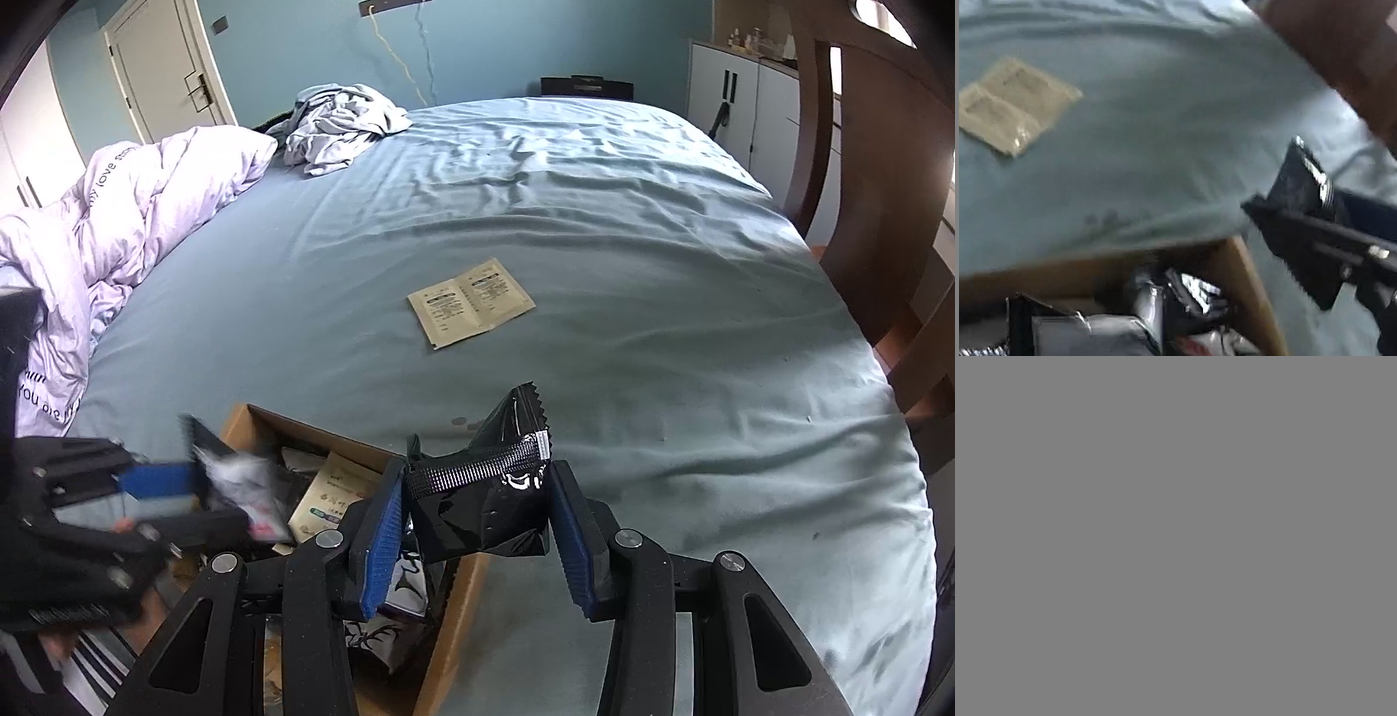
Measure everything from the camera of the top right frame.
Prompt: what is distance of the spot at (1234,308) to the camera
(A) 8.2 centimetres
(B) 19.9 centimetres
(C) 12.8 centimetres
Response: B

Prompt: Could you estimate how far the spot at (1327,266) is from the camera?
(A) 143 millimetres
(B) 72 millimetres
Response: A

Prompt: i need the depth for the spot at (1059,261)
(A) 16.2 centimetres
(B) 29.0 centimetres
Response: A

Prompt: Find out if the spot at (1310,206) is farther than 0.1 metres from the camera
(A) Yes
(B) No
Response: A

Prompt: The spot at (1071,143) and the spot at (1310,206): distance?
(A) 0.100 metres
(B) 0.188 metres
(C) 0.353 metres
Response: B

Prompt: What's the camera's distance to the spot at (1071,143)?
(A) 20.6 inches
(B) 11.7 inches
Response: B

